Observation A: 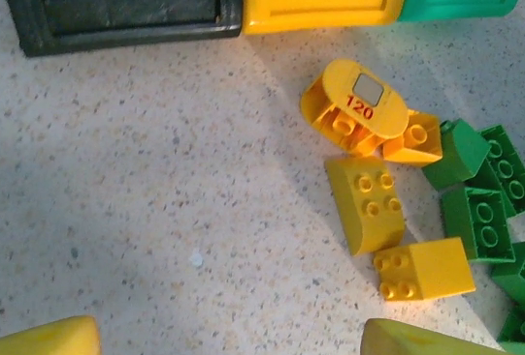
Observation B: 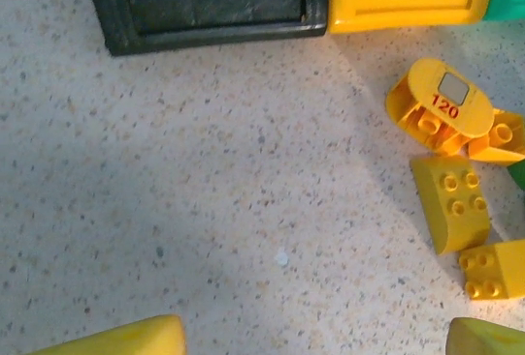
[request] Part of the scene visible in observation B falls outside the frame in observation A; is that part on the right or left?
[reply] left
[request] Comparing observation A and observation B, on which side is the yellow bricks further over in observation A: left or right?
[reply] left
